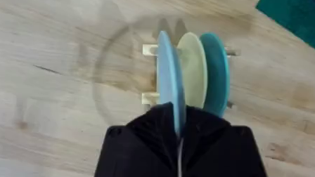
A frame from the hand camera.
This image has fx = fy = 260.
**I'm wondering how far the cream-yellow plate @ <190, 71> is from the dish rack @ <151, 98>. Answer in inches.**
3.4

**Estimate the camera's range to the cream-yellow plate @ <190, 71>. Answer in inches.**
11.8

**Tell me which of the dish rack @ <151, 98> and the teal plate @ <216, 67> is more distant from the lens.**
dish rack

**How far off is point <71, 170> from whoever took this picture? Answer in inches.**
15.1

**I'm wondering how far the teal plate @ <216, 67> is from point <93, 45>. Answer in inches.**
6.9

**Quick one: depth of point <253, 92>? Answer in inches.**
15.4

